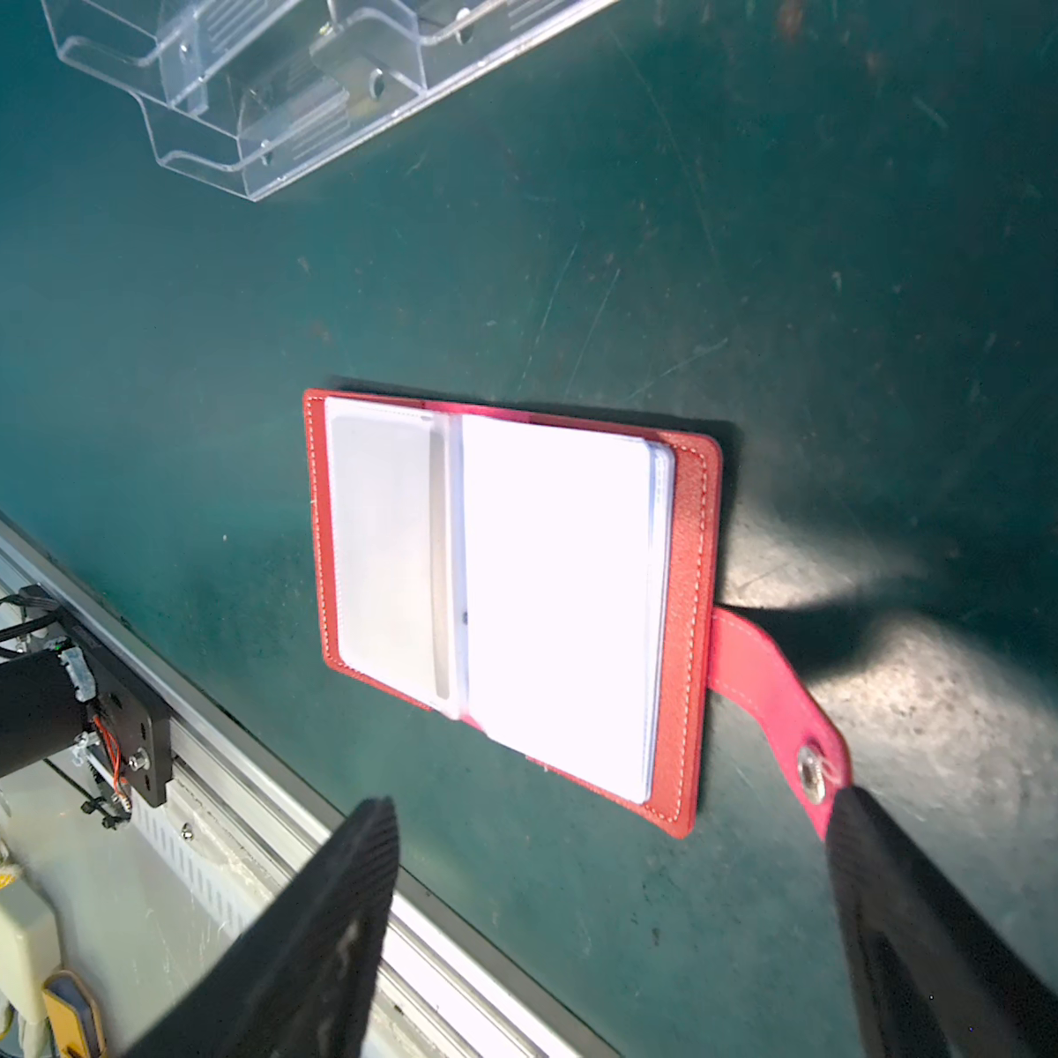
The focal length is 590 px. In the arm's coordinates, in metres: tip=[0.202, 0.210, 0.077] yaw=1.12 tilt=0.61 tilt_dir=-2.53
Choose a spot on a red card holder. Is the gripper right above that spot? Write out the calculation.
Red card holder: pixel (685, 651)
Going straight down, the gripper lands at: (726, 682)
Gap right in the picture ≈ -0.011 m
Gap up in the picture ≈ 0.006 m
Picture right, in the arm's axes = (cos(yaw), sin(yaw)) = (cos(1.12), sin(1.12)) = (0.436, 0.900)
Picture up, in the arm's axes = (-sin(yaw), cos(yaw)) = (-0.900, 0.436)
Move = gap right × picture right + gap up × picture up = -0.011 × (0.436, 0.900) + 0.006 × (-0.900, 0.436) = (-0.010, -0.007) m
Target = tip + move = (0.202, 0.210) + (-0.010, -0.007) = (0.192, 0.203) m
Distance to move = √((-0.010)² + (-0.007)²) = 0.012 m
Lined up (within 0.02 m)? 0.012 < 0.02, so yes
